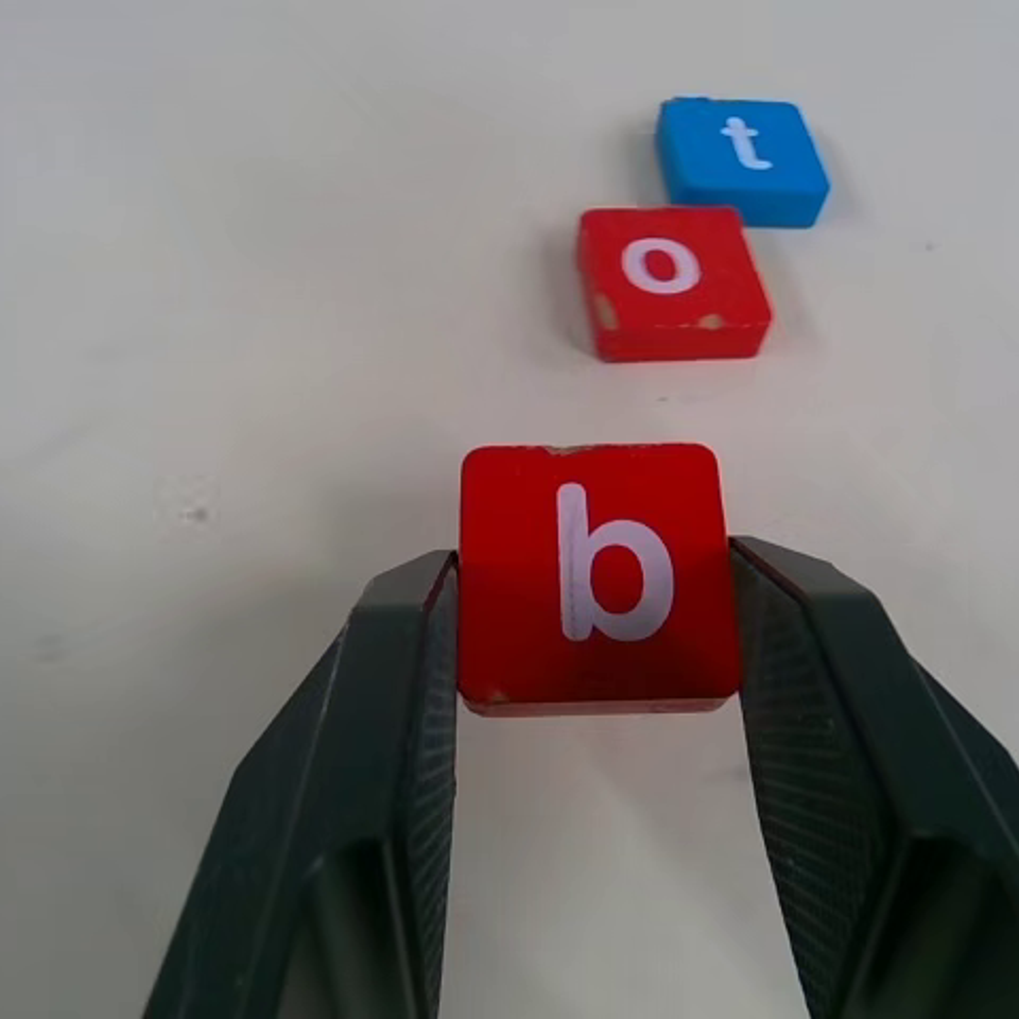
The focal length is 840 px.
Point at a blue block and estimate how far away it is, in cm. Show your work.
Location: (741, 153)
Opposite edges: (662, 159), (823, 166)
Apparent size = √((823 − 662)² + (166 − 159)²) = 161 px
Physical size ≈ 3.3 cm
Depth = focal length × physical size / apparent size = 840 × 3.3 / 161 = 17.2 cm
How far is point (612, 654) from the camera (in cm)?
9.4
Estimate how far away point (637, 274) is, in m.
0.151
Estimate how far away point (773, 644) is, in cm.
8.4
